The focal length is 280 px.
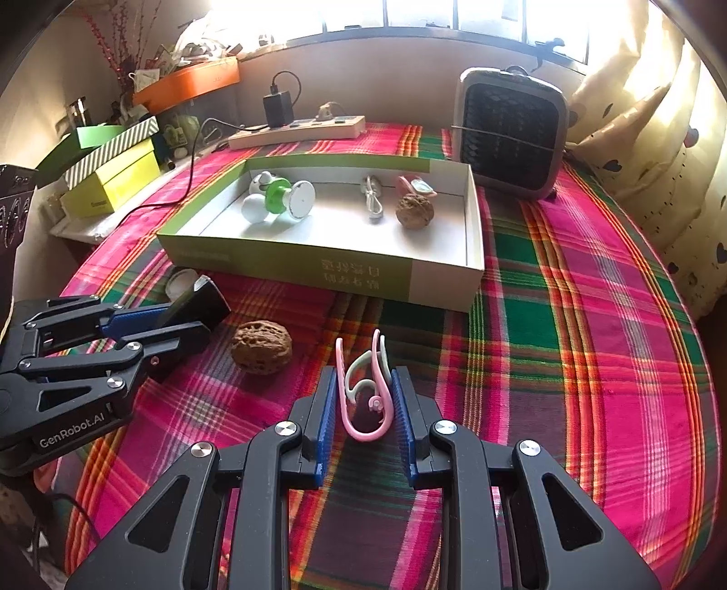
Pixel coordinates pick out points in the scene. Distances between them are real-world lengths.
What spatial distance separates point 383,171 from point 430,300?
15.2 cm

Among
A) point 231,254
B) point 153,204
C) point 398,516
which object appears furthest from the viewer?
point 153,204

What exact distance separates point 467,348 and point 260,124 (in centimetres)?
71.3

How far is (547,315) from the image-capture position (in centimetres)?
15.1

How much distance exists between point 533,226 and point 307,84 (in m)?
0.57

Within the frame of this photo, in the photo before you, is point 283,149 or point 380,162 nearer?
point 380,162

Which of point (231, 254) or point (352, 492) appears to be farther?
point (231, 254)

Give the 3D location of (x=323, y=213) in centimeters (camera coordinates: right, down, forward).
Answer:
(-3.3, -7.8, 23.2)

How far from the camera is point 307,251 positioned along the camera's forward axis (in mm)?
150

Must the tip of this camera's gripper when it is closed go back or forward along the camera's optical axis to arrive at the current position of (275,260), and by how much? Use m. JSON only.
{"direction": "forward", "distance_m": 0.034}

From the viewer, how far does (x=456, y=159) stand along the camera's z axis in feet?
0.83

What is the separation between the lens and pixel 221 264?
0.18 m

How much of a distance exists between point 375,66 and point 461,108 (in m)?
0.36

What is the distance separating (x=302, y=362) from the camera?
0.14 metres

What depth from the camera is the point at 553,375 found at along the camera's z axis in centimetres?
12.5

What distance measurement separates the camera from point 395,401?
0.331 feet

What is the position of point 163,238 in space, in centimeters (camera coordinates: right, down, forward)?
(-15.8, -5.3, 17.8)

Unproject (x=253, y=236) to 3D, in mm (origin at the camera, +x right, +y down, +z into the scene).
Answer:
(-91, -57, 218)

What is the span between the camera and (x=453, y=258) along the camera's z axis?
18.5 centimetres

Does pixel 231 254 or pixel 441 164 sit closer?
pixel 231 254

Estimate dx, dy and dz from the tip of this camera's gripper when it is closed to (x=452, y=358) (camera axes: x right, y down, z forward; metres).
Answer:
(0.046, -0.008, 0.009)

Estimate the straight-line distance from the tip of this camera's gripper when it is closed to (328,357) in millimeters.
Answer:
25

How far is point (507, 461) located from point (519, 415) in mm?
62

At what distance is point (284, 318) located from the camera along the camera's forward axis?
162mm

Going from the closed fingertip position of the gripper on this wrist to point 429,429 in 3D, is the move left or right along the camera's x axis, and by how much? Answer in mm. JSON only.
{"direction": "right", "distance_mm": 20}

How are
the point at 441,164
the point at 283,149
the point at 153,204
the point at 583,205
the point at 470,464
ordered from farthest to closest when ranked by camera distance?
the point at 283,149 → the point at 153,204 → the point at 583,205 → the point at 441,164 → the point at 470,464

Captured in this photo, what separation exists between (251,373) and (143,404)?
0.08 metres
